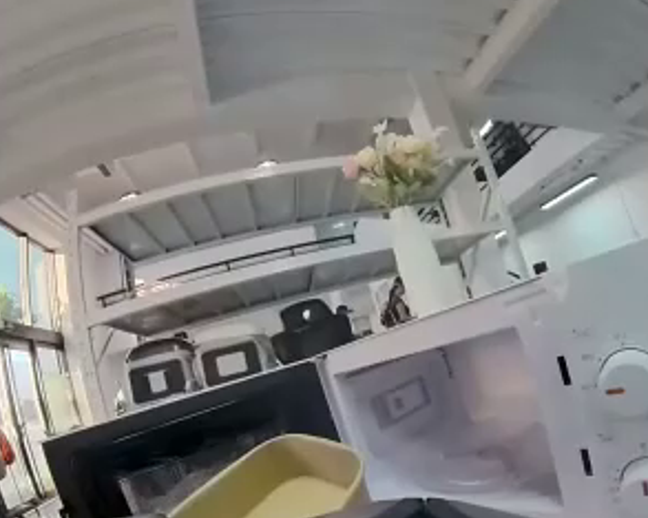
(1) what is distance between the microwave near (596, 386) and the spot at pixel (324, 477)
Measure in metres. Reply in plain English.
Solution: Taking depth into account, the microwave near (596, 386) and the spot at pixel (324, 477) are 0.21 meters apart.
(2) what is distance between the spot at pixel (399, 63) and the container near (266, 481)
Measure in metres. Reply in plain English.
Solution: Taking depth into account, the spot at pixel (399, 63) and the container near (266, 481) are 2.72 meters apart.
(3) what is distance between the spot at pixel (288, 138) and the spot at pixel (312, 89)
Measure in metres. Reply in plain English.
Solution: Taking depth into account, the spot at pixel (288, 138) and the spot at pixel (312, 89) are 1.23 meters apart.
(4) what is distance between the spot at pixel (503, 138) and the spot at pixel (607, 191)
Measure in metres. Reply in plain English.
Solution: Taking depth into account, the spot at pixel (503, 138) and the spot at pixel (607, 191) are 1.64 meters apart.
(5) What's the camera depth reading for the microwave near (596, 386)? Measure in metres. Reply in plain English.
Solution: The picture puts the microwave near (596, 386) at a depth of 0.15 meters.
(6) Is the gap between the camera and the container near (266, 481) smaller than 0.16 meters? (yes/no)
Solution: no
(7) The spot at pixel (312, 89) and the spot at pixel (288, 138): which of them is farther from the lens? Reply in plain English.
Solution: Of the spot at pixel (312, 89) and the spot at pixel (288, 138), the one farther from the camera is the spot at pixel (288, 138).
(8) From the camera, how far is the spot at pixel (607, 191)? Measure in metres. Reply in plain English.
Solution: The spot at pixel (607, 191) is at a depth of 3.50 meters.
